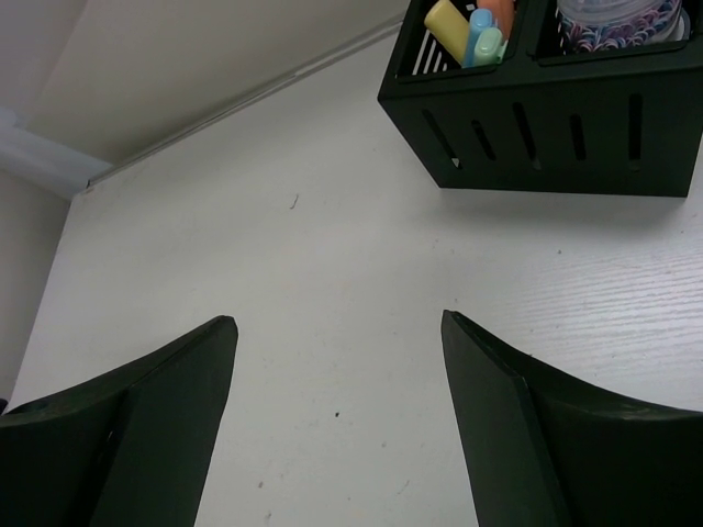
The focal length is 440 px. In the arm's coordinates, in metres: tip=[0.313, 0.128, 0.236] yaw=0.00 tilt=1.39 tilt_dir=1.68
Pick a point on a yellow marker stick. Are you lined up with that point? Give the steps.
Yellow marker stick: pixel (449, 17)
Where the gripper would land if lowered vertically: (501, 412)
Gap right in the picture: about 0.040 m, ignoring height (the point only appears left of the landing spot because of the viewpoint)
Gap up in the picture: about 0.251 m
Picture right, in the arm's axes = (cos(yaw), sin(yaw)) = (cos(0.00), sin(0.00)) = (1.000, 0.000)
Picture up, in the arm's axes = (-sin(yaw), cos(yaw)) = (0.000, 1.000)
Move = gap right * picture right + gap up * picture up = 0.040 * (1.000, 0.000) + 0.251 * (0.000, 1.000) = (0.040, 0.251) m
New position = tip + move = (0.313, 0.128) + (0.040, 0.251) = (0.353, 0.379) m
Length of the move = sqrt(0.040^2 + 0.251^2) = 0.254 m
Lined up (within 0.02 m)? 0.254 >= 0.02, so no
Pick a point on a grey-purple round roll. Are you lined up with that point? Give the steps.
Grey-purple round roll: pixel (615, 23)
Where the gripper would land if lowered vertically: (501, 412)
Gap right in the picture: about 0.124 m
Gap up in the picture: about 0.164 m
Picture right, in the arm's axes = (cos(yaw), sin(yaw)) = (cos(0.00), sin(0.00)) = (1.000, 0.000)
Picture up, in the arm's axes = (-sin(yaw), cos(yaw)) = (0.000, 1.000)
Move = gap right * picture right + gap up * picture up = 0.124 * (1.000, 0.000) + 0.164 * (0.000, 1.000) = (0.124, 0.164) m
New position = tip + move = (0.313, 0.128) + (0.124, 0.164) = (0.437, 0.292) m
Length of the move = sqrt(0.124^2 + 0.164^2) = 0.206 m
Lined up (within 0.02 m)? 0.206 >= 0.02, so no
